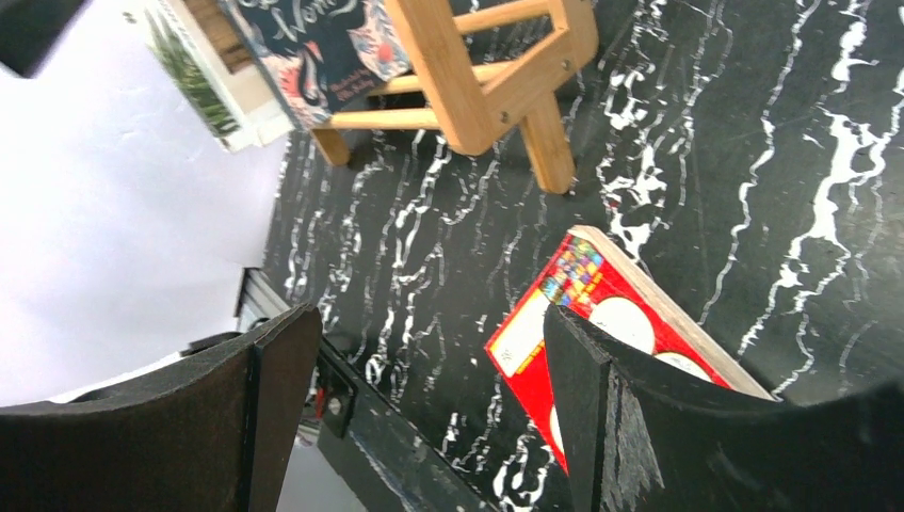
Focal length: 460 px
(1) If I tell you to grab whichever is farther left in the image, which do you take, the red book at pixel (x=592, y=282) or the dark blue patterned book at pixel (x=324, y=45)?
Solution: the dark blue patterned book
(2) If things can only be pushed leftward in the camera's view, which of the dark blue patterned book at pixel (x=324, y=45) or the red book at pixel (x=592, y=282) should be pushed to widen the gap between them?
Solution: the dark blue patterned book
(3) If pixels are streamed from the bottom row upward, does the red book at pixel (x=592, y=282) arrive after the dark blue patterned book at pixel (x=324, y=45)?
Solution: no
